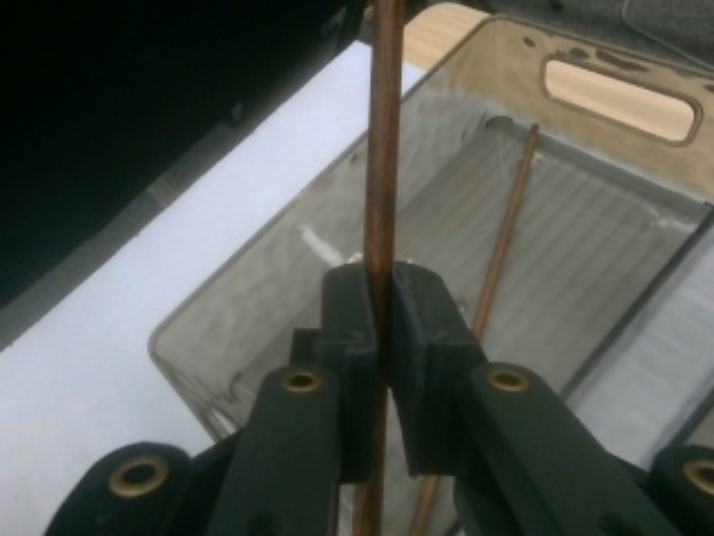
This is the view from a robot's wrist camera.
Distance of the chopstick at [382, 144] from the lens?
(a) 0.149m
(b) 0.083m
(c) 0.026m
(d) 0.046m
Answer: b
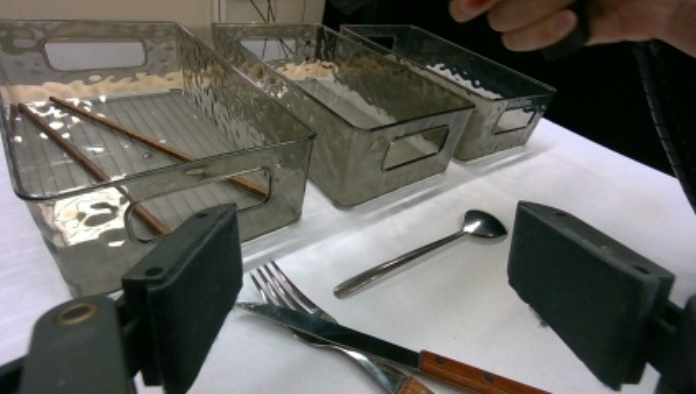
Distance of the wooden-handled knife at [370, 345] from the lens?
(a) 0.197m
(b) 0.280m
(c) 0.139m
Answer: a
